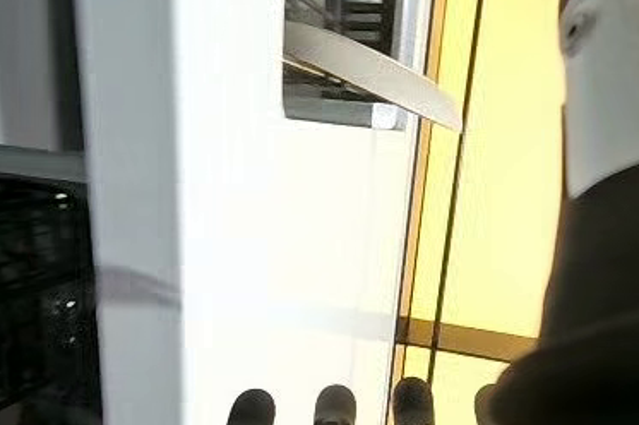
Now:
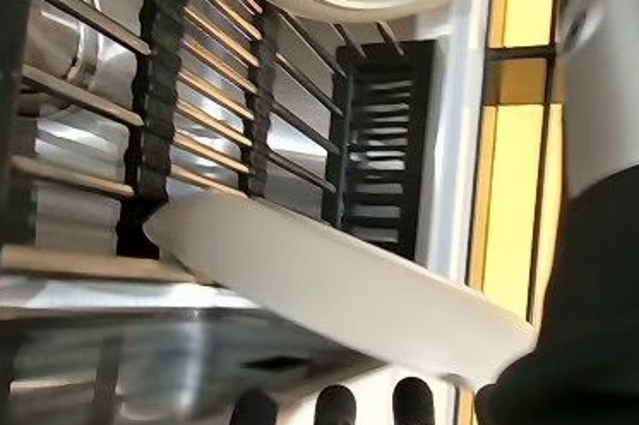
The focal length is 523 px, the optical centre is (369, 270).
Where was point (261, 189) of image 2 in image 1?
[295, 17]
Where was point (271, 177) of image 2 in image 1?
[298, 9]
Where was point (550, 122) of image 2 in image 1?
out of view
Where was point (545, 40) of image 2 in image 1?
out of view
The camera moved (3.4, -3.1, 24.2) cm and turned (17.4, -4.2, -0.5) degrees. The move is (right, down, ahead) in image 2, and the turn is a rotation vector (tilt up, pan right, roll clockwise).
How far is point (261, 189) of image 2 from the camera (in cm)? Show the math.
In image 1: (295, 17)
Lens distortion: small
With the camera's turn undone = (295, 17) rotated by (-17.4, 4.2, 0.5) degrees = (340, 193)
Disparity in x = 340 - 261 = 79 px
Pixels from centre = 340 - 369 = -29 px
Depth = (focal length · move right - pixels from centre · move ahead) / disparity = (523 · 3.4 - (-29) · 24.2) / 79 = (1778.2 - (-701.8)) / 79 = 2480 / 79 = 31.4 cm
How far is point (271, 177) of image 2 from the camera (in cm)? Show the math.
In image 1: (298, 9)
Lens distortion: small
With the camera's turn undone = (298, 9) rotated by (-17.4, 4.2, 0.5) degrees = (343, 187)
Disparity in x = 343 - 271 = 72 px
Pixels from centre = 343 - 369 = -26 px
Depth = (focal length · move right - pixels from centre · move ahead) / disparity = (523 · 3.4 - (-26) · 24.2) / 72 = (1778.2 - (-629.2)) / 72 = 2407.4 / 72 = 33.4 cm
